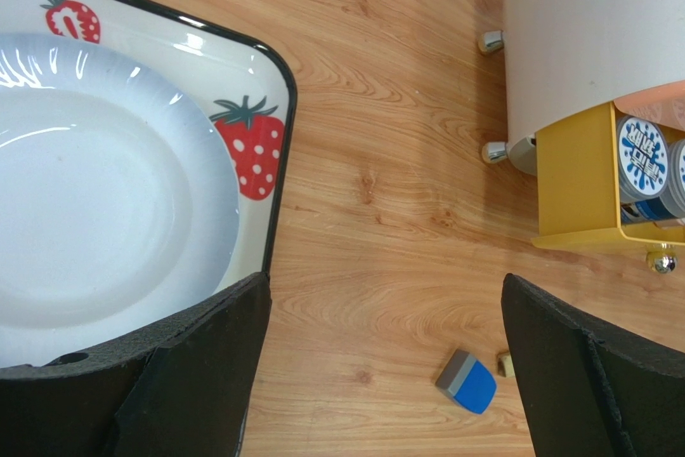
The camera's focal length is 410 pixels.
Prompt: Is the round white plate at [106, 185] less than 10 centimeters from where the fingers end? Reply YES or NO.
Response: NO

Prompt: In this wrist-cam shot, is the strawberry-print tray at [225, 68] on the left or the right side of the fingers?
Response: The answer is left.

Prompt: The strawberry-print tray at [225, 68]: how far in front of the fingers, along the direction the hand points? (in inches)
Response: 9.1 inches forward.

